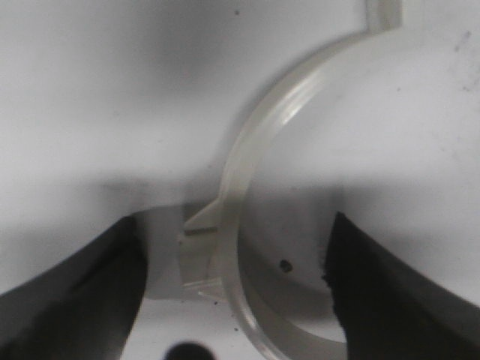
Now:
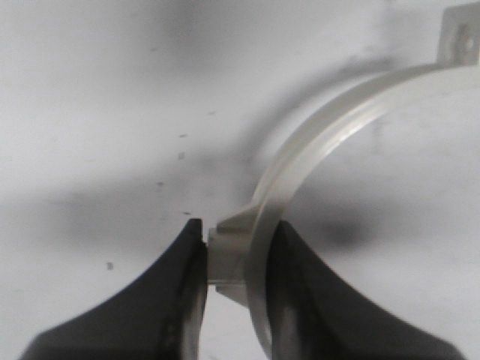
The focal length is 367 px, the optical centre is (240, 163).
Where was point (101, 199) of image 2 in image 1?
[166, 189]
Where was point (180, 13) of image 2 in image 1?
out of view
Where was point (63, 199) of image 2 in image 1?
[123, 186]
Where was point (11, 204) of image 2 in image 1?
[63, 188]
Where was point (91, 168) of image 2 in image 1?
[158, 151]
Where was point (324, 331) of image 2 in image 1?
on the gripper
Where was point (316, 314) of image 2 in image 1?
on the gripper
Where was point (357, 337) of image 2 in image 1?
on the gripper
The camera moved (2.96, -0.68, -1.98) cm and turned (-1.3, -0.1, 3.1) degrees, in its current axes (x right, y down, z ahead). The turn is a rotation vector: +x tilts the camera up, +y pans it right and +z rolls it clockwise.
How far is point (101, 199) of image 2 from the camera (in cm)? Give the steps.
Match in image 1: (166, 189)
Lens distortion: small
With the camera's turn undone = (166, 189) rotated by (1.3, 0.1, -3.1) degrees = (168, 185)
Shift in x = 168 − 101 = 67 px
Pixels from centre = 168 − 240 = -72 px
Depth = (focal length × move right − pixels from centre × move ahead) ÷ shift = (367 × 2.96 − (-72) × (-1.98)) ÷ 67 = (1086.32 − 142.56) ÷ 67 = 943.76 ÷ 67 = 14.1 cm
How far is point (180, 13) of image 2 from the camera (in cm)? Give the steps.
Match in image 1: out of view, so can't triangulate
Depth by eye ≈ 12.6 cm
